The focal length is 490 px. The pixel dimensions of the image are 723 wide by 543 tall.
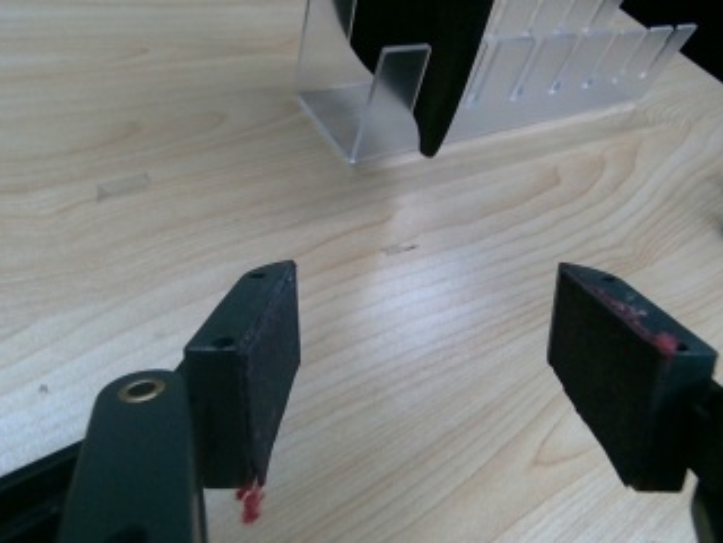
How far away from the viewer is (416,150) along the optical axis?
11.20 inches

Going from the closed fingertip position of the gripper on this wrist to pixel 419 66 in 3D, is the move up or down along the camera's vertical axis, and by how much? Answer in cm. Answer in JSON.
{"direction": "up", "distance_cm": 10.4}

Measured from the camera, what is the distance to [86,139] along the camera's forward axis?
22.9 cm

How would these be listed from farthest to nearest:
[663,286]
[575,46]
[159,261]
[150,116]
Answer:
[575,46], [663,286], [150,116], [159,261]

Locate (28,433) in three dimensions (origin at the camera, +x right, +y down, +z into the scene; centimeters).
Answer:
(-10.2, 5.0, 15.3)

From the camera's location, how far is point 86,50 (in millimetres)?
267

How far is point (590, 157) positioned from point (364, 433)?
10.19 inches

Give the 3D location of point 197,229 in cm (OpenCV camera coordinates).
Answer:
(-7.0, -1.8, 21.4)

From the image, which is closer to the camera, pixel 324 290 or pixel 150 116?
pixel 324 290

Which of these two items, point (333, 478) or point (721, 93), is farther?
point (721, 93)

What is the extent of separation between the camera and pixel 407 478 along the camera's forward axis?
174 mm

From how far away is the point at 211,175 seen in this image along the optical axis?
0.772 ft

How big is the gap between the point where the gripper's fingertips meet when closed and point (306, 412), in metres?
0.086

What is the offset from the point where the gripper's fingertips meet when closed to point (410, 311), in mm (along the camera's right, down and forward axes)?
(8, 10, 104)

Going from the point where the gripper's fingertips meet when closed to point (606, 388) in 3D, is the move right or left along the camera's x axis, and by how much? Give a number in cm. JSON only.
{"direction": "right", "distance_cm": 2.7}

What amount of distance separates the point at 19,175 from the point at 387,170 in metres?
0.169

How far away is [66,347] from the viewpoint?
6.75 inches

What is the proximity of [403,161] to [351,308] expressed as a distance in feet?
0.352

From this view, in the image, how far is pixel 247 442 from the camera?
0.074 metres

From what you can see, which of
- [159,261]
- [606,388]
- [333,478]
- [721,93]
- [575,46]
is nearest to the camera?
[606,388]

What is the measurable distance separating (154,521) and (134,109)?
245 mm

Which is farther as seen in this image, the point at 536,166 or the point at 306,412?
the point at 536,166

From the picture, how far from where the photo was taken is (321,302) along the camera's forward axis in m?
0.209

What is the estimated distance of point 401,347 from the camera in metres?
0.205

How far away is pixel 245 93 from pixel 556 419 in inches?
9.14

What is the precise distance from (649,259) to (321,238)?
195mm

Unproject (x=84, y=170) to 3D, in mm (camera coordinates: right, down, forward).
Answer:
(-121, -44, 218)
